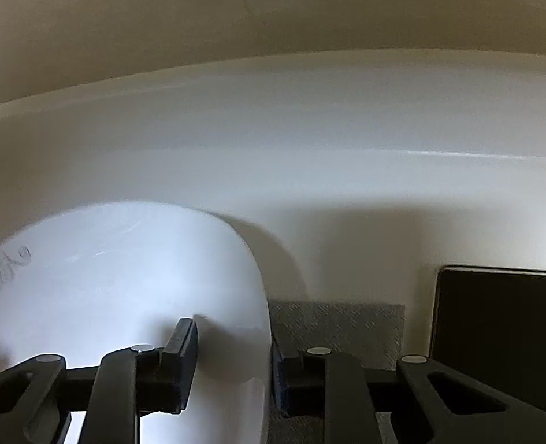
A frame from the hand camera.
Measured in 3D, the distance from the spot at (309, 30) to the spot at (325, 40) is 1 cm.
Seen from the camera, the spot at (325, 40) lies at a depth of 21 cm.
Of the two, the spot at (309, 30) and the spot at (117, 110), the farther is the spot at (117, 110).
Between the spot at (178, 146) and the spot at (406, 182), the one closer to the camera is the spot at (406, 182).
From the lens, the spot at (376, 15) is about 19 cm away.
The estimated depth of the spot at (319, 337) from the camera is 17 cm.
